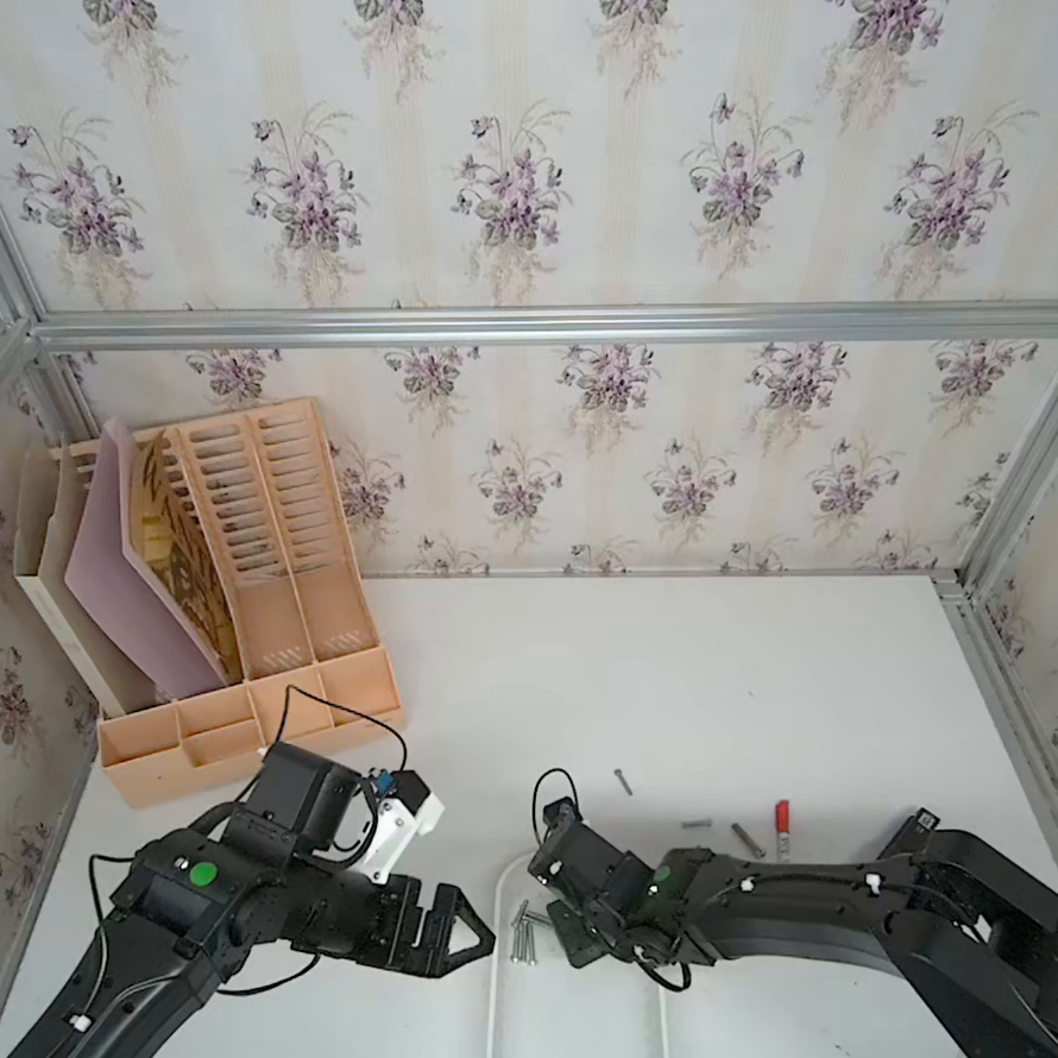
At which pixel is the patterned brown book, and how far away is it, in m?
(164, 504), 1.024 m
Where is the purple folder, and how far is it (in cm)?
(108, 584), 85.7 cm
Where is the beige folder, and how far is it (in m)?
(46, 531), 0.844 m
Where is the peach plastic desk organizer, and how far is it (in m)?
(266, 492), 1.093 m
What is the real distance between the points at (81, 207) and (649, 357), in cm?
62.6
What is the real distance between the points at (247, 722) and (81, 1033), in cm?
56.6
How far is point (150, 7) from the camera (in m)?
0.763
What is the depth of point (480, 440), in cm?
111.6
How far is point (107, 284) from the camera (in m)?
0.953
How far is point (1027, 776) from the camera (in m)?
1.047
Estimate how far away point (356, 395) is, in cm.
106.6
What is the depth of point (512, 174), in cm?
87.9
